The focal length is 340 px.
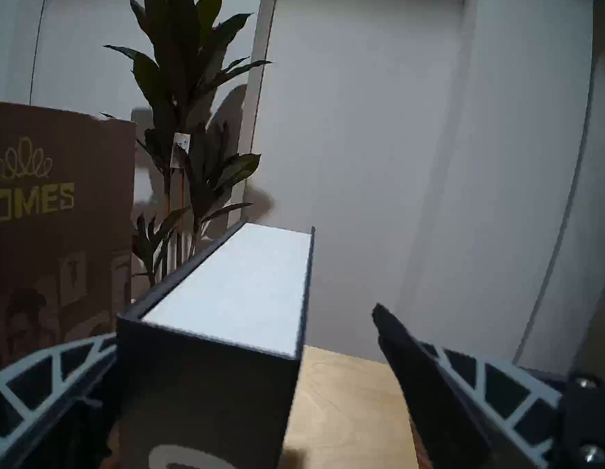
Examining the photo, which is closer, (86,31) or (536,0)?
(536,0)

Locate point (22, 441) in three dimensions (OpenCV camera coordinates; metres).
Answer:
(-0.054, 0.041, 0.051)

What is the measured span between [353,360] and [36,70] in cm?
211.2

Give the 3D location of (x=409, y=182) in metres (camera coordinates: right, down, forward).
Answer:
(0.459, -0.218, 1.445)

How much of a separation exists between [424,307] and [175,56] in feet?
4.212

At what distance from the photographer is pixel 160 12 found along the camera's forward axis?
926 millimetres

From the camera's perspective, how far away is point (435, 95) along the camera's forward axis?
1368mm

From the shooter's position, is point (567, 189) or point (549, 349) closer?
point (567, 189)

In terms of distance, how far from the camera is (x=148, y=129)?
4.198 feet

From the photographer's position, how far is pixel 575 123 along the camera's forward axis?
1.159 metres

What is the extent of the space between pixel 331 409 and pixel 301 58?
1403 millimetres

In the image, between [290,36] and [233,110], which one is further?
[290,36]

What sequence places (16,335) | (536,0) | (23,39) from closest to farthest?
(16,335) → (536,0) → (23,39)

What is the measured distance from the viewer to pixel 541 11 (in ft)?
3.591

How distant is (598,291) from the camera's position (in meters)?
1.445

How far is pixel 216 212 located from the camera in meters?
1.299

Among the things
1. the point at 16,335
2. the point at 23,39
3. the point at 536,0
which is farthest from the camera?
the point at 23,39

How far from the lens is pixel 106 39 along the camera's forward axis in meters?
1.443

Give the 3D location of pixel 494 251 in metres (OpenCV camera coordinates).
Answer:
(0.736, 0.065, 1.283)

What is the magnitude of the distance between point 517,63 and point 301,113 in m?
0.849

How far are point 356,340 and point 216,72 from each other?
4.357 feet

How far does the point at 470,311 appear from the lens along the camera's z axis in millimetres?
1337

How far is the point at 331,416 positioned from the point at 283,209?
1225 millimetres
